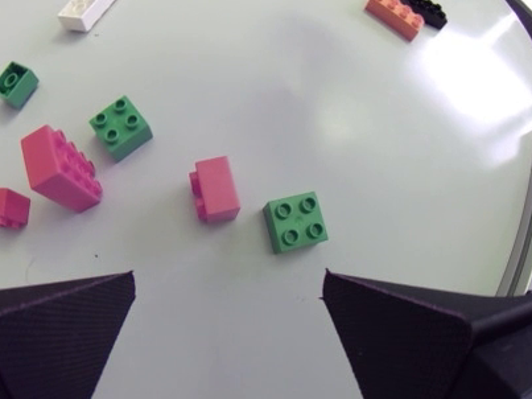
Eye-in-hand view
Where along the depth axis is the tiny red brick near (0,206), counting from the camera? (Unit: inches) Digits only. 6.1
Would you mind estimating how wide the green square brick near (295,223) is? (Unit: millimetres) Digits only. 33
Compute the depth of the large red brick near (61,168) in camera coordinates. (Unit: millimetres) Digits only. 134
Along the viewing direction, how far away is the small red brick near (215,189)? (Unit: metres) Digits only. 0.164
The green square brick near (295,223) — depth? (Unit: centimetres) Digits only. 17.4
